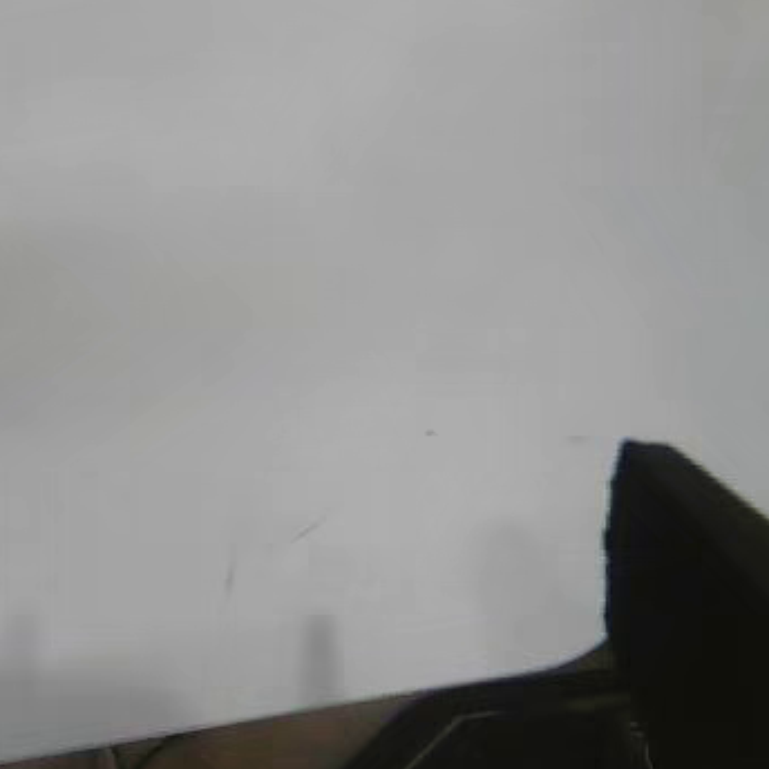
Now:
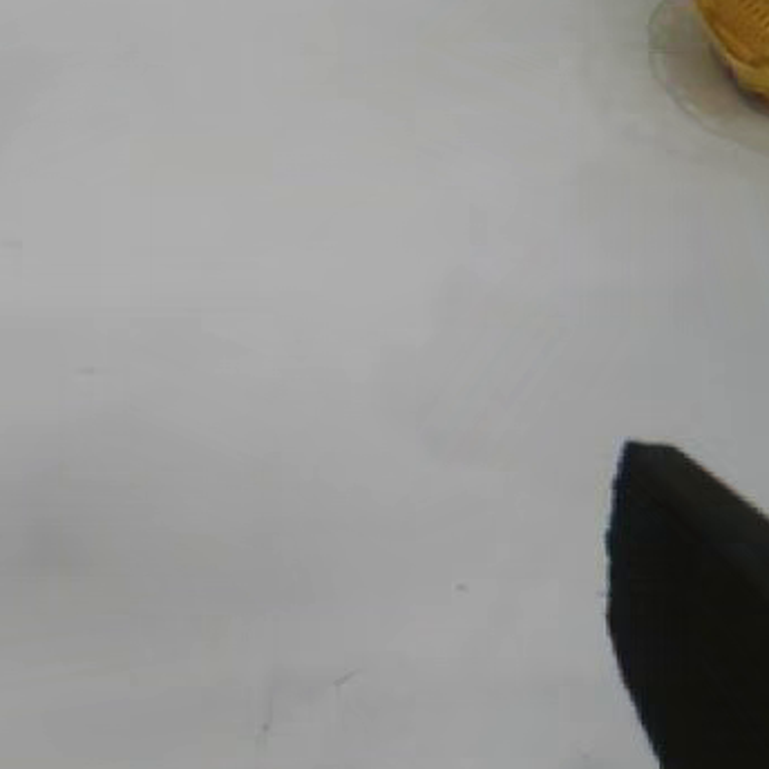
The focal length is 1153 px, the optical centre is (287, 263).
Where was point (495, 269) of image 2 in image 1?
[477, 74]
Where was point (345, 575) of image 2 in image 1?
[311, 419]
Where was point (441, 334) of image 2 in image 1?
[417, 150]
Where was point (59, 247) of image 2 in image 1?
out of view
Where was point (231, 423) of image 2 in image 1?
[188, 253]
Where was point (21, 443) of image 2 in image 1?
out of view
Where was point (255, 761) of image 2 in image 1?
[220, 610]
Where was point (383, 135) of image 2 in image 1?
out of view
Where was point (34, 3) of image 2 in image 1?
out of view
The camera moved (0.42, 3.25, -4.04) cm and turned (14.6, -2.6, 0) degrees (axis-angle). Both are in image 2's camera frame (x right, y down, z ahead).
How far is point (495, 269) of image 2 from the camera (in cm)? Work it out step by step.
In image 1: (477, 74)
Lens distortion: small
With the camera's turn undone = (477, 74) rotated by (-14.6, 2.6, 0) degrees = (529, 369)
Disparity in y = 369 - 269 = 100 px
Pixels from centre = 369 - 263 = 106 px
Depth = (focal length × move down - pixels from centre × move ahead) / disparity = (1153 × 3.25 - 106 × (-4.04)) / 100 = (3747.25 - (-428.24)) / 100 = 4175.49 / 100 = 41.8 cm
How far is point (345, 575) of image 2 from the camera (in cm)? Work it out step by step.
In image 1: (311, 419)
Lens distortion: small
With the camera's turn undone = (311, 419) rotated by (-14.6, 2.6, 0) degrees = (367, 737)
Disparity in y = 737 - 575 = 162 px
Pixels from centre = 737 - 263 = 474 px
Depth = (focal length × move down - pixels from centre × move ahead) / disparity = (1153 × 3.25 - 474 × (-4.04)) / 162 = (3747.25 - (-1914.96)) / 162 = 5662.21 / 162 = 35.0 cm
